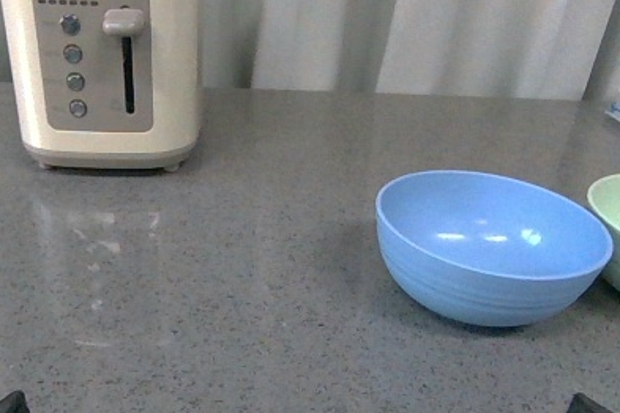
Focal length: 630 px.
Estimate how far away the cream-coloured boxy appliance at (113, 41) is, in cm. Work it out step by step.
Physical size ≈ 14.4 cm
Edge pixels: (8, 41), (197, 41)
Size in the image = 197 - 8 = 189 px
Depth = focal length · physical size / size in the image = 630 · 14.4 / 189 = 48.0 cm
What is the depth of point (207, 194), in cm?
51.4
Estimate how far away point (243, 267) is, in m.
0.422
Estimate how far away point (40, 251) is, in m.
0.430
